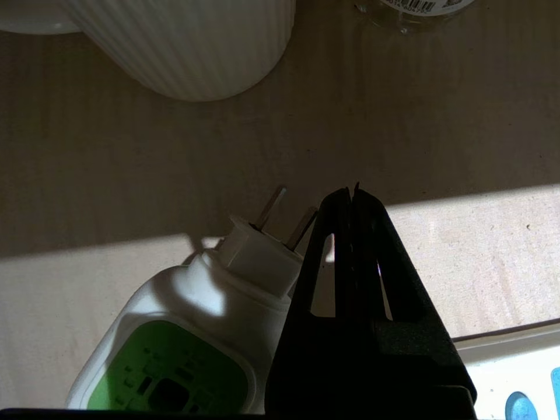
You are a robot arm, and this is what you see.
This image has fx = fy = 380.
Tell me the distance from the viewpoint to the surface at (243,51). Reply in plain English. Approximately 0.151 m.
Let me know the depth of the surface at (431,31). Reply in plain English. It's roughly 0.192 m from the lens.
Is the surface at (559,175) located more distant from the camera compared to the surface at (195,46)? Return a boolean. true
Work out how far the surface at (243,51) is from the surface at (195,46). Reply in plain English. I'd say 0.022 m.
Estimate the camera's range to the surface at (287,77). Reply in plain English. 0.192 m from the camera.
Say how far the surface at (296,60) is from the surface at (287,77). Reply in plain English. About 0.010 m.
